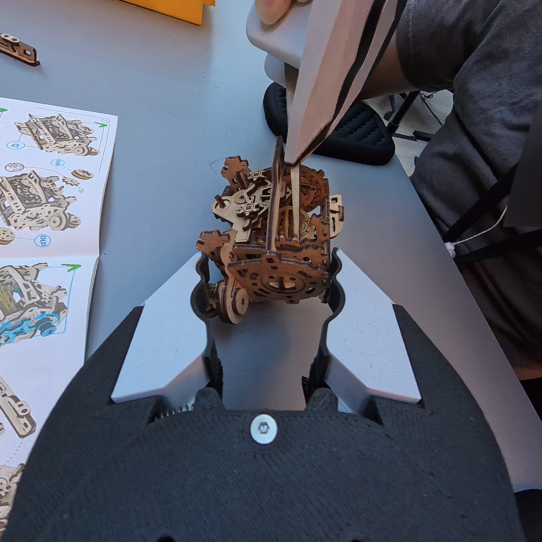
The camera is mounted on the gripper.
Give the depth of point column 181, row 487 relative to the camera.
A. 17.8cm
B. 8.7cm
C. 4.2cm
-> C
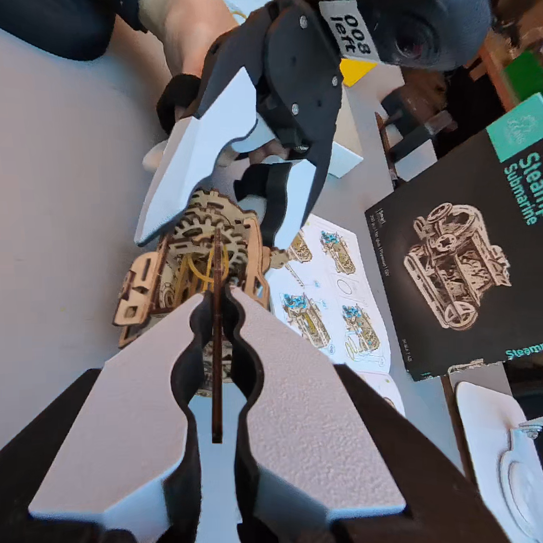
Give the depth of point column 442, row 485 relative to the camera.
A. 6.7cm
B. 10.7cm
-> A
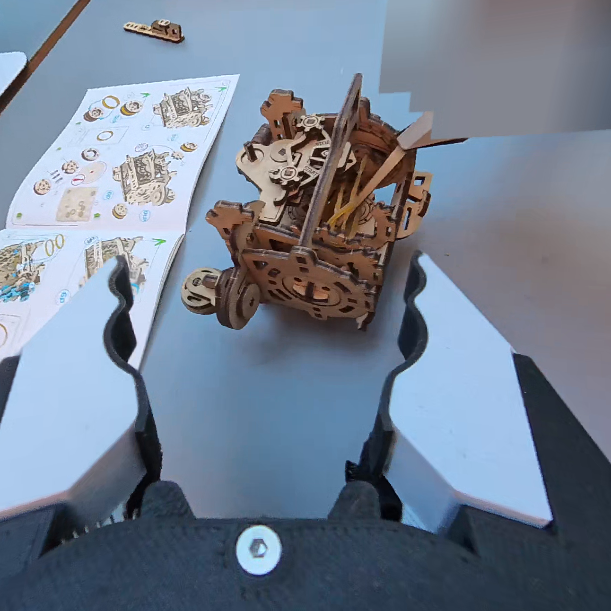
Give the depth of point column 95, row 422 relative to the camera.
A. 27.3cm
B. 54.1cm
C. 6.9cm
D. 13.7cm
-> C
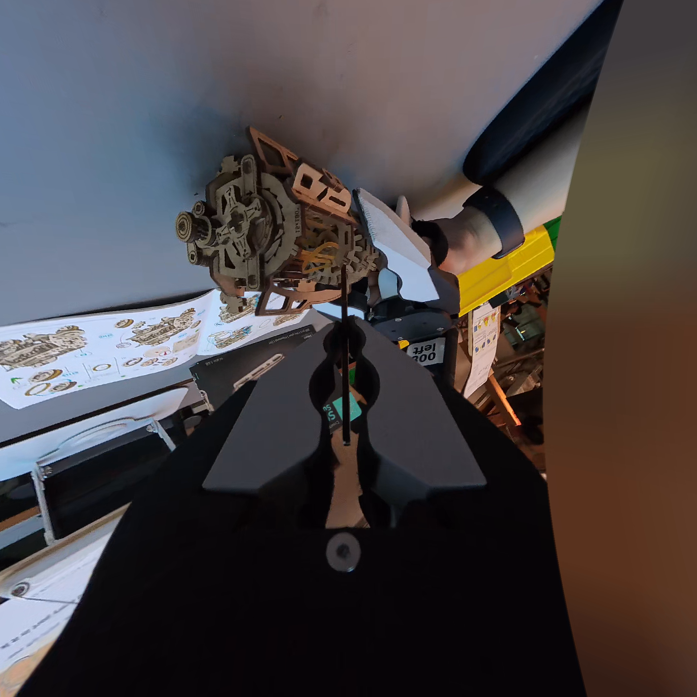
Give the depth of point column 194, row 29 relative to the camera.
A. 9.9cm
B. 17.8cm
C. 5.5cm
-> A
